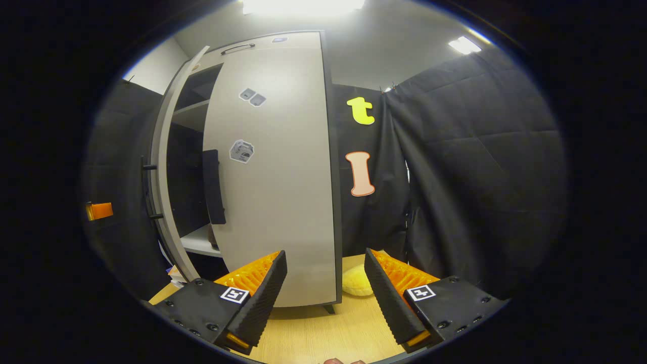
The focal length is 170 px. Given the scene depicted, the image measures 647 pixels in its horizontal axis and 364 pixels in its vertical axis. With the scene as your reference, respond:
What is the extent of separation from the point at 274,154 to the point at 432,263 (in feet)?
3.499

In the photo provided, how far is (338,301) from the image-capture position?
13.35 inches

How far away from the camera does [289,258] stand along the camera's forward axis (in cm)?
28.5

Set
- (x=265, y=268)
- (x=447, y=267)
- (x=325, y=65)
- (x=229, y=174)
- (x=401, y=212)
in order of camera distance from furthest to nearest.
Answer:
(x=401, y=212)
(x=447, y=267)
(x=325, y=65)
(x=229, y=174)
(x=265, y=268)

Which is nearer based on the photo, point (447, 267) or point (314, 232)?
point (314, 232)

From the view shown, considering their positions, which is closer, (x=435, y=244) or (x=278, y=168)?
(x=278, y=168)

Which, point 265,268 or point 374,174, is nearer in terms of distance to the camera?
point 265,268

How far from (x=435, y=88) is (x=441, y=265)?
1.190 m

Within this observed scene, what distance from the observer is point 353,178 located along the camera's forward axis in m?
0.972

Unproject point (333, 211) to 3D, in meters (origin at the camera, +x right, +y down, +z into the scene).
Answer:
(0.017, 0.054, 0.299)

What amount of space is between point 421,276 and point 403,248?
3.679ft

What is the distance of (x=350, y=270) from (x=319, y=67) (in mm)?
753

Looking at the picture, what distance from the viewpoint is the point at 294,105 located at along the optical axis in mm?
254

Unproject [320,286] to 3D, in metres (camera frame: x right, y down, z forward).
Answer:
(-0.009, 0.275, 0.317)

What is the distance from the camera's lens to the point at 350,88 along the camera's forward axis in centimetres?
102.6

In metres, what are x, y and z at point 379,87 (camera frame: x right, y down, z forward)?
(0.489, -0.996, 1.115)

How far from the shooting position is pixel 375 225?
1035 millimetres

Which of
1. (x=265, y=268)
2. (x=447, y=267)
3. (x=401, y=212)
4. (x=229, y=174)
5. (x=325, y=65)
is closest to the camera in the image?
(x=265, y=268)

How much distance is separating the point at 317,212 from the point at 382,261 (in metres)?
0.187

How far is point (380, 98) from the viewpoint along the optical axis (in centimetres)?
109.0

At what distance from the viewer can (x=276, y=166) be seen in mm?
257

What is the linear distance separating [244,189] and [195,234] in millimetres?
399

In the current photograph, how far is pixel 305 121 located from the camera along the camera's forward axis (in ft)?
0.868
